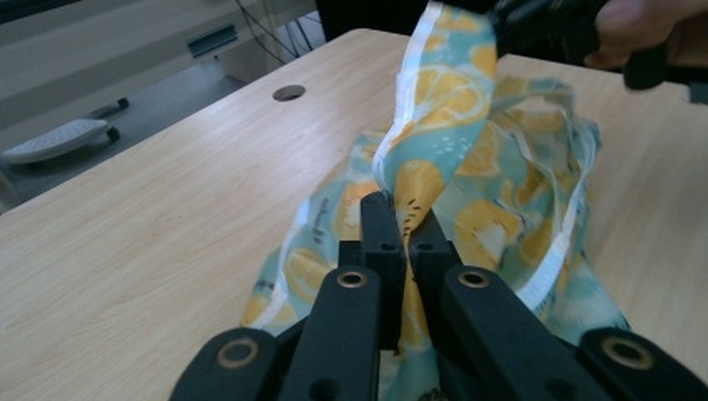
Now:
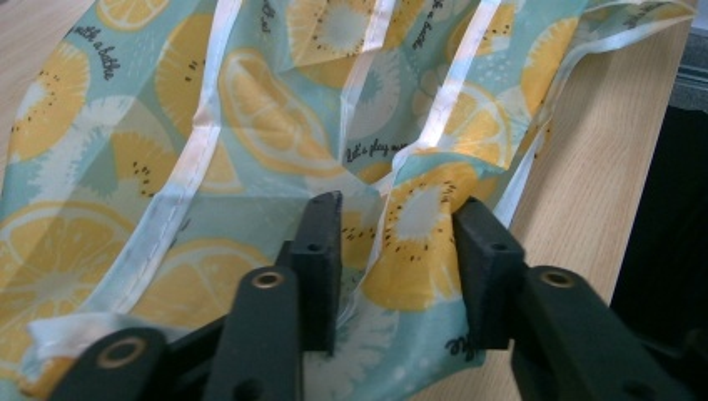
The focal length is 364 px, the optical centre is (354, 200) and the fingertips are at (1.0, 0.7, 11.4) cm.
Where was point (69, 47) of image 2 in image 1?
[260, 295]
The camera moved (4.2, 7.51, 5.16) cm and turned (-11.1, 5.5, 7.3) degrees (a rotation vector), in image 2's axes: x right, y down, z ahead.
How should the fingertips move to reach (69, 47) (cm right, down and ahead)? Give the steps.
Match in image 1: (260, 295)
Lens distortion: small
Without the rotation = (260, 295) rotated by (11.1, -5.5, -7.3) degrees = (234, 237)
Disparity in y = 237 - 47 = 190 px
Pixels from centre = 237 - 200 = 37 px
Depth = (focal length * move down - pixels from centre * move ahead) / disparity = (364 * 7.51 - 37 * 5.16) / 190 = (2733.64 - 190.92) / 190 = 2542.72 / 190 = 13.4 cm
Right of the camera = (x - centre x) * depth / focal length = (69 - 354) * 13.4 / 364 = -10.5 cm
Down from the camera = (y - centre y) * depth / focal length = (47 - 200) * 13.4 / 364 = -5.6 cm
Offset = (right, down, depth) - fingertips = (-10.5, -5.6, 13.4) - (1.0, 0.7, 11.4) = (-11.5, -6.3, 2.0) cm
Is that point where the fingertips would close? no
